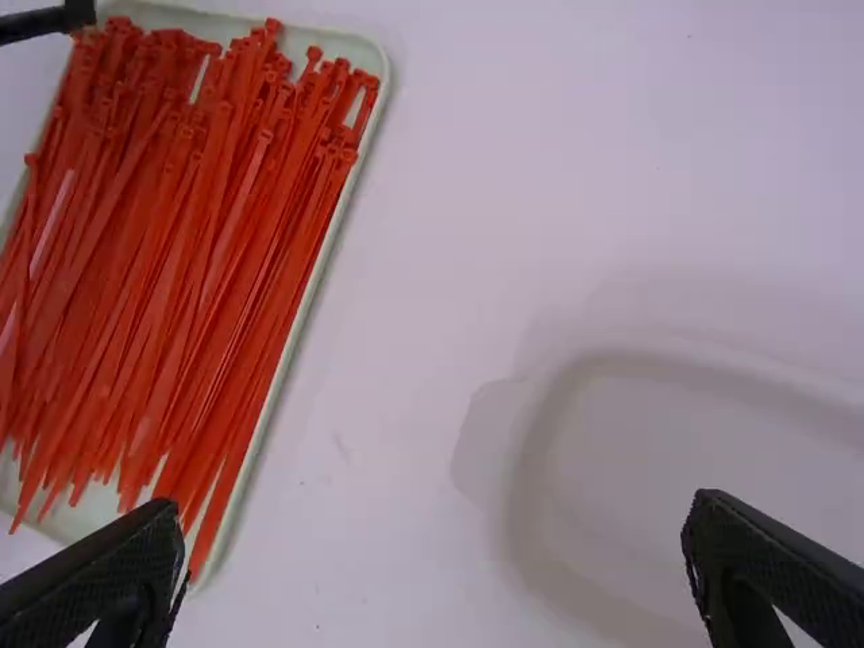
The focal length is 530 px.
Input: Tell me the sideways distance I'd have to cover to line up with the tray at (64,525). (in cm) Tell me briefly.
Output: Measured left/right from the fingertips, the tray at (64,525) sits 24.9 centimetres left.
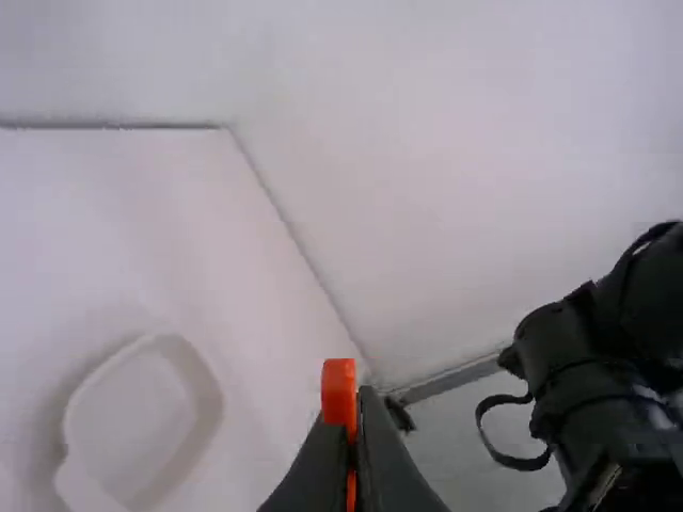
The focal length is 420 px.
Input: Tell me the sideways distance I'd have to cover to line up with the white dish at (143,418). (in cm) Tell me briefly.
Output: Measured left/right from the fingertips, the white dish at (143,418) sits 22.3 centimetres left.
